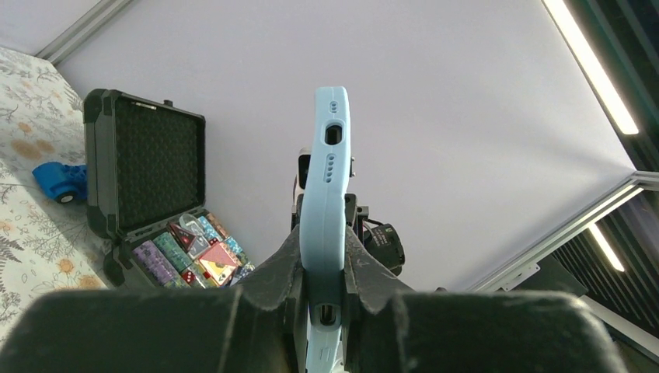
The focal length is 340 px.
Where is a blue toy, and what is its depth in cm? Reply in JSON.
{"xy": [61, 178], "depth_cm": 48.1}
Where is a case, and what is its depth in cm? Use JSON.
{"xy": [144, 140], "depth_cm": 54.3}
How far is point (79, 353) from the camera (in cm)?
3.0
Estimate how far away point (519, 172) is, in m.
0.79
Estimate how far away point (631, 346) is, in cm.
365.2
